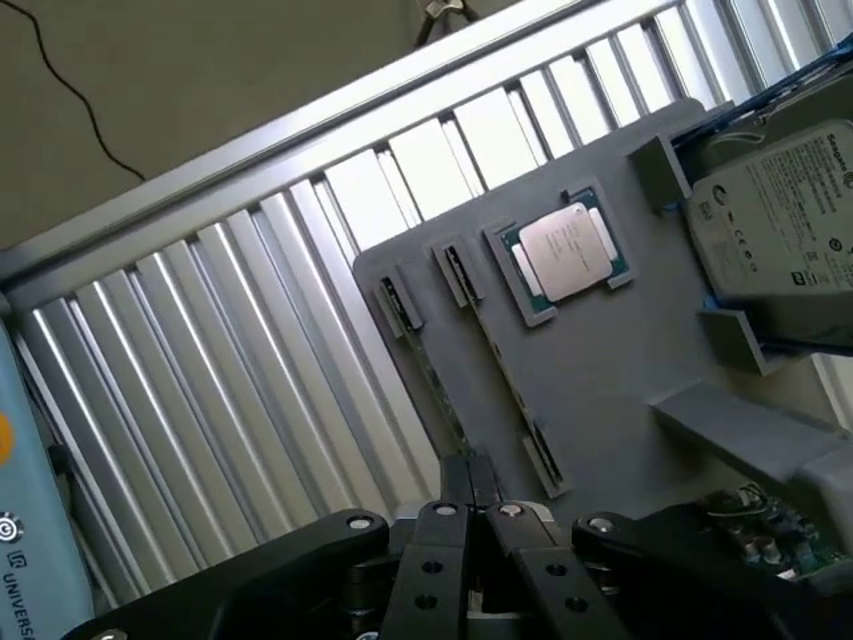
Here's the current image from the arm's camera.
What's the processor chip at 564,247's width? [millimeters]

It measures about 43 mm.

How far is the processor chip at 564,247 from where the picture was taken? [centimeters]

The depth is 27.2 cm.

